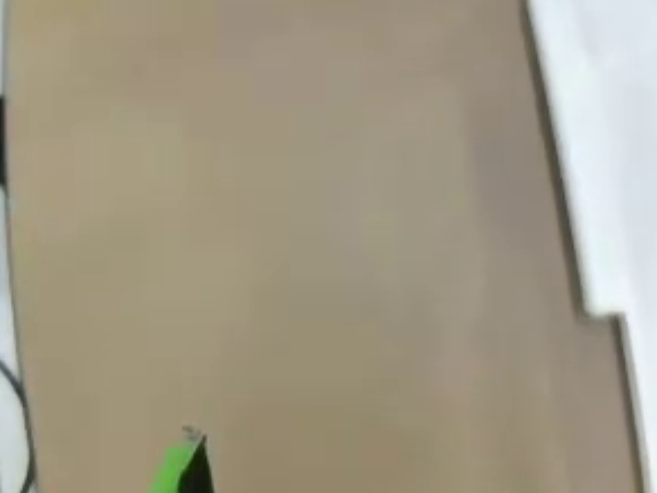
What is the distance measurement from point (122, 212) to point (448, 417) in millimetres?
163

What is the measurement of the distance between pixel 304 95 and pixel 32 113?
0.416ft

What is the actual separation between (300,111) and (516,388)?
5.86 inches

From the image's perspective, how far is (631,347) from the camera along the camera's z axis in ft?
1.015

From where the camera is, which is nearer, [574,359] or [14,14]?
[574,359]

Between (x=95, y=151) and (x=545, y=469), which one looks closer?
(x=545, y=469)

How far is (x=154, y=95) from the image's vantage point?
1.165 ft

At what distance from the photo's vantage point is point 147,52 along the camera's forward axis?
0.358 m

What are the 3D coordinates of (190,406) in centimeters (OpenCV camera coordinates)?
(-5.8, 6.6, 33.4)

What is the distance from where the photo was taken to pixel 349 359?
13.11 inches

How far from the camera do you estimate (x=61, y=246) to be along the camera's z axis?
0.347m

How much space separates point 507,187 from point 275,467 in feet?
0.498

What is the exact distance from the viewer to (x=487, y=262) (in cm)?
33.5

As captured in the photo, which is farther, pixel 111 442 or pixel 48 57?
pixel 48 57

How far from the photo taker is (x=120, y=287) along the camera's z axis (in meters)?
0.343

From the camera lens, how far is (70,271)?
0.345 metres

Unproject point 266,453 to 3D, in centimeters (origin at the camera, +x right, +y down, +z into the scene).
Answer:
(-2.6, 8.5, 32.9)

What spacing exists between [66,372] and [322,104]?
0.526 feet

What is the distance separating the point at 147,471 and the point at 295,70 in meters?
0.183

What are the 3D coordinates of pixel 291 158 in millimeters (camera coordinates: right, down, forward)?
(-16, -37, 347)

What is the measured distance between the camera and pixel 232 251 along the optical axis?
34.3 cm
